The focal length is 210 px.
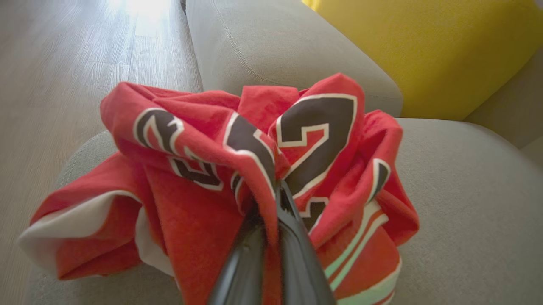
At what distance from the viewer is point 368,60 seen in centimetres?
74.0

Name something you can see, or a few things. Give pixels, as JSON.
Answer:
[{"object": "clothing", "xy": [190, 177]}]

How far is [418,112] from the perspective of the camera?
670mm

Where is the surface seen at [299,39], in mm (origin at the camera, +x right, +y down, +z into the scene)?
(94, -364, 676)

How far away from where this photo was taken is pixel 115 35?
1140 mm

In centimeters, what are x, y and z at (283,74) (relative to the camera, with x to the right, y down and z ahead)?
(3.0, -18.1, 49.0)

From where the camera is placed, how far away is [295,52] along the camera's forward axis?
587 mm

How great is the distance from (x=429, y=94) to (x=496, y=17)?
0.235 m

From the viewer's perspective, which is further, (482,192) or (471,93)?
(471,93)

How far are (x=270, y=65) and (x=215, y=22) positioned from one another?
0.436m

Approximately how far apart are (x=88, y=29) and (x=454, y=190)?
168.5 cm

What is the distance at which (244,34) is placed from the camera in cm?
62.8

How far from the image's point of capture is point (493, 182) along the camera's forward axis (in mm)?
396

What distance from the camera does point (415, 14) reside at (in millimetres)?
678

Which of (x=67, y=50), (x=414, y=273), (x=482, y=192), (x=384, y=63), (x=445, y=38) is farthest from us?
(x=67, y=50)

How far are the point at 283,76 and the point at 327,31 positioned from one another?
522mm

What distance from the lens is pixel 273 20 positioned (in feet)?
2.464
